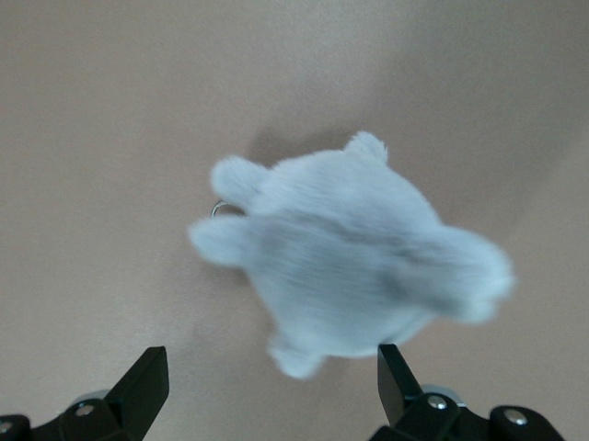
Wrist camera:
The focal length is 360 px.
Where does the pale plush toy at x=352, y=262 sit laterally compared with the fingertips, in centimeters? right by 3.6 centimeters
